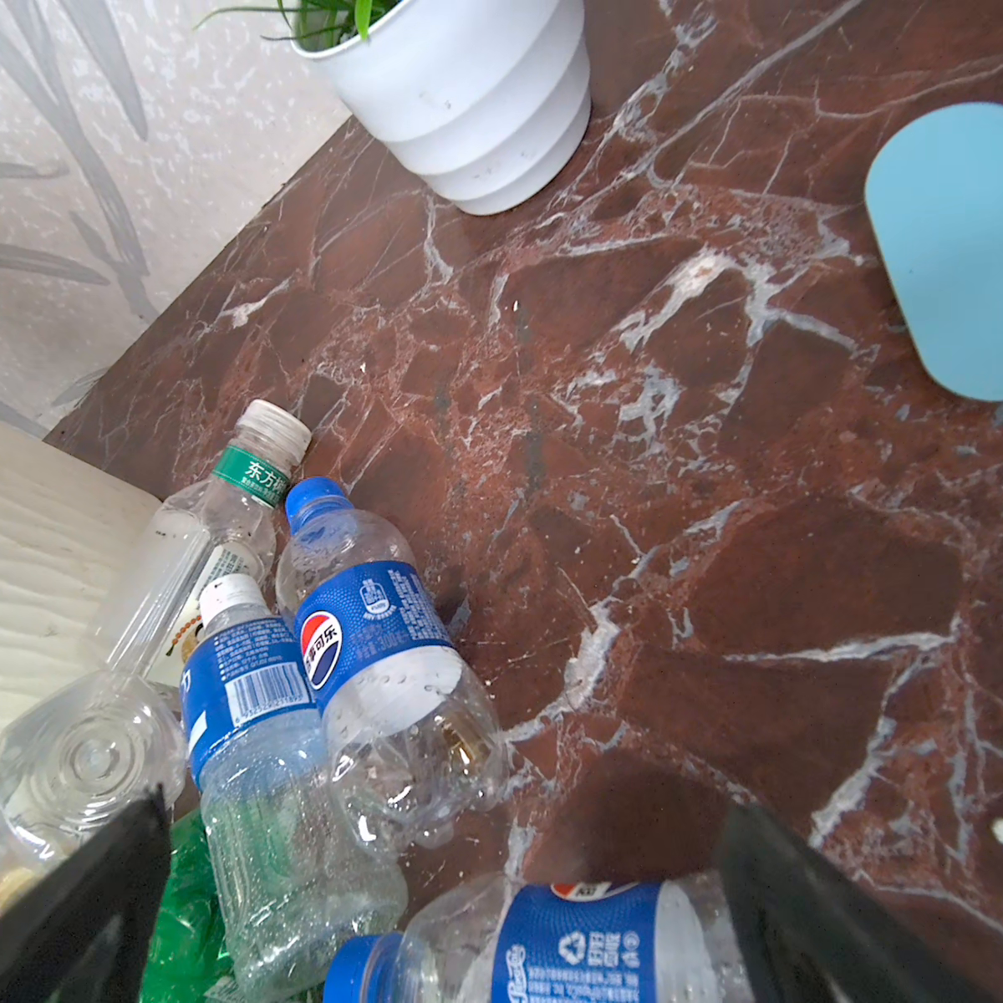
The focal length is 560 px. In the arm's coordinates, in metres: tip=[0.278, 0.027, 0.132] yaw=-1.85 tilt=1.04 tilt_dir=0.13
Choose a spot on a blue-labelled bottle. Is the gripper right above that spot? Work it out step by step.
Blue-labelled bottle: pixel (409, 719)
Spot straight below the gripper: (642, 810)
Offset right in the image: about -0.053 m
Offset up in the image: about 0.025 m
Image right, in the arm's axes = (cos(yaw), sin(yaw)) = (cos(-1.85), sin(-1.85)) = (-0.276, -0.961)
Image up, in the arm's axes = (-sin(yaw), cos(yaw)) = (0.961, -0.276)
Move = offset right * image right + offset up * image up = -0.053 * (-0.276, -0.961) + 0.025 * (0.961, -0.276) = (0.039, 0.044) m
New position = tip + move = (0.278, 0.027) + (0.039, 0.044) = (0.317, 0.071) m
Distance to move = sqrt(0.039^2 + 0.044^2) = 0.059 m
Lined up (within 0.02 m)? 0.059 >= 0.02, so no
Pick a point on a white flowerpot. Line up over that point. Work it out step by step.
White flowerpot: pixel (465, 81)
Spot straight below the gripper: (642, 810)
Offset right in the image: about -0.008 m
Offset up in the image: about 0.262 m
Image right, in the arm's axes = (cos(yaw), sin(yaw)) = (cos(-1.85), sin(-1.85)) = (-0.276, -0.961)
Image up, in the arm's axes = (-sin(yaw), cos(yaw)) = (0.961, -0.276)
Move = offset right * image right + offset up * image up = -0.008 * (-0.276, -0.961) + 0.262 * (0.961, -0.276) = (0.254, -0.065) m
New position = tip + move = (0.278, 0.027) + (0.254, -0.065) = (0.532, -0.038) m
Distance to move = sqrt(0.254^2 + (-0.065)^2) = 0.262 m
Lined up before moving (within 0.02 m)? 0.262 >= 0.02, so no
